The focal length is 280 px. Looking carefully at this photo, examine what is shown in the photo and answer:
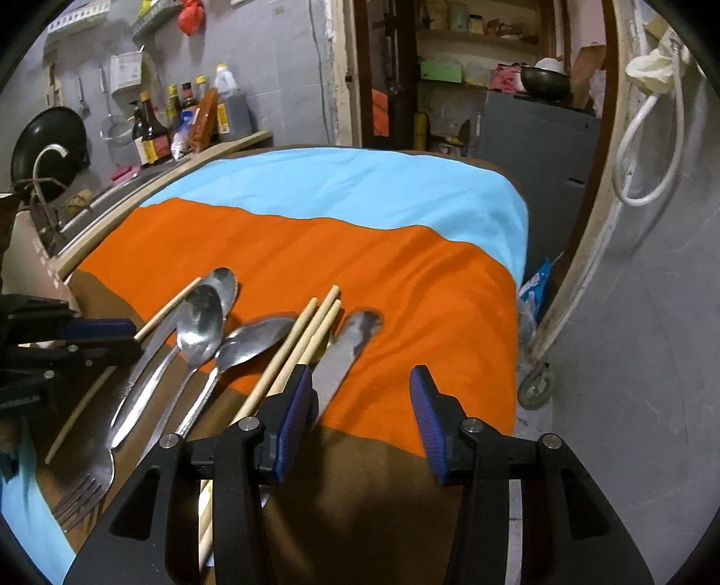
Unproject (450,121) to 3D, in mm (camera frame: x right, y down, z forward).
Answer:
(597, -1146, 1431)

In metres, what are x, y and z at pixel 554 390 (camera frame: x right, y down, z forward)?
(0.702, 0.320, 0.767)

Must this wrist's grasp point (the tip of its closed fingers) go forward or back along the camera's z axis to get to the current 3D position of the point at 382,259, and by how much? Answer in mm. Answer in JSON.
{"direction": "forward", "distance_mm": 61}

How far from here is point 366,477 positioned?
3.73 inches

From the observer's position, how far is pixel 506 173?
281 millimetres

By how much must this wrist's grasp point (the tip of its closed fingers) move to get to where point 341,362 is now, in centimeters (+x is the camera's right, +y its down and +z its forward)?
(-0.9, -0.5, 0.8)

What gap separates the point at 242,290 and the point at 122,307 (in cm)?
12.0

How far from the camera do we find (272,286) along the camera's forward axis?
7.10 inches

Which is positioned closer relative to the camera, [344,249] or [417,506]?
[417,506]

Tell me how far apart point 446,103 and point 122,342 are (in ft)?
6.324

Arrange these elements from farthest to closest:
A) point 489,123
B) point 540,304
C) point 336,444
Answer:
point 540,304 > point 489,123 > point 336,444

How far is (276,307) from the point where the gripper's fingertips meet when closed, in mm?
72

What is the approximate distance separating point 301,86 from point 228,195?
0.515 metres

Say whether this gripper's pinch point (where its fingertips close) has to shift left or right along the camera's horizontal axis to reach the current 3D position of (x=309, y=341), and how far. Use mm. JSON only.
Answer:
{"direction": "left", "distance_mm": 26}

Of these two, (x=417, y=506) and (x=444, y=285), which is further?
(x=444, y=285)

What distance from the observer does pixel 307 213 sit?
243 millimetres

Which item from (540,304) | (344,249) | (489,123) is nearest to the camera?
(344,249)

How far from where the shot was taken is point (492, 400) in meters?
0.122

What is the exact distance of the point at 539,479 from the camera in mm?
52

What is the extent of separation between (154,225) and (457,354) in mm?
346

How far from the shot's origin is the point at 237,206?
27.1cm

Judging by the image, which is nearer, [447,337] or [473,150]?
[447,337]

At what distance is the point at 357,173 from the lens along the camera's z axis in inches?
10.71

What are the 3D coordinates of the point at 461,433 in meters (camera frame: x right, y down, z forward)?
(0.031, 0.040, 0.072)

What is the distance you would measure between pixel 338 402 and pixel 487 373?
7.8 cm

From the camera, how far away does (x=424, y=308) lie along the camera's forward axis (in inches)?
6.29

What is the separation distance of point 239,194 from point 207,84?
739 millimetres
